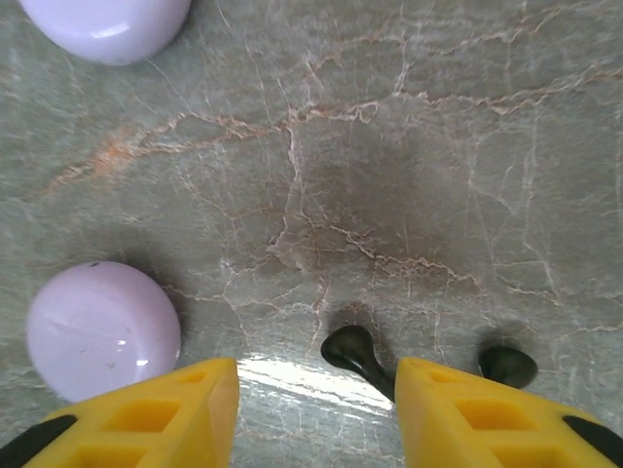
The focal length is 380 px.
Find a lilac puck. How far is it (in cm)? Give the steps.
Location: (102, 327)
Endpoints: (27, 349), (171, 303)
Span in the image = sqrt((171 - 27)^2 + (349 - 303)^2) = 151 px
True span ≈ 4.8 cm
Distance = focal length * true span / span in the image = 380 * 4.8 / 151 = 12.1 cm
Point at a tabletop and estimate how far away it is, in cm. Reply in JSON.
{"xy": [389, 146], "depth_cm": 11.4}
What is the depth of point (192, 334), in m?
0.13
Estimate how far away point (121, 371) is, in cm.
11.6
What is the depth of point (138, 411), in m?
0.07
